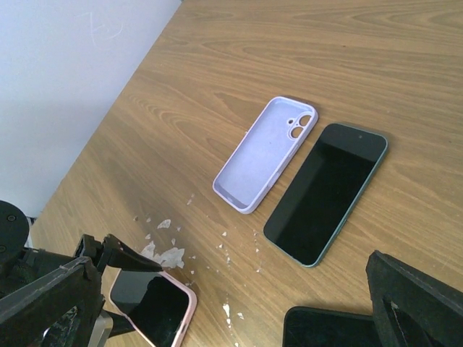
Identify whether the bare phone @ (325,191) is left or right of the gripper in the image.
I'm going with right.
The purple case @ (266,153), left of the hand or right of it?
Going by the photo, right.
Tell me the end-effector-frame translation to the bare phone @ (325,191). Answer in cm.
Measured from the fingertips in gripper coordinates, the bare phone @ (325,191) lies 9.3 centimeters to the right, 6.9 centimeters down and 17.5 centimeters forward.
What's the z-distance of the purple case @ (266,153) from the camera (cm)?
The camera is 35.1 centimeters from the purple case @ (266,153).
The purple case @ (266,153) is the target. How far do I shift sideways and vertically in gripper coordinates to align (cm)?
In gripper coordinates, pointing the fingers straight at the purple case @ (266,153) calls for a shift of 4.1 centimeters to the right and 6.0 centimeters down.
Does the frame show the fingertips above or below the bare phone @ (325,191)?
The fingertips appear below the bare phone @ (325,191) in the frame.
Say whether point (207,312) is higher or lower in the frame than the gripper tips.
Point (207,312) is lower in the frame.
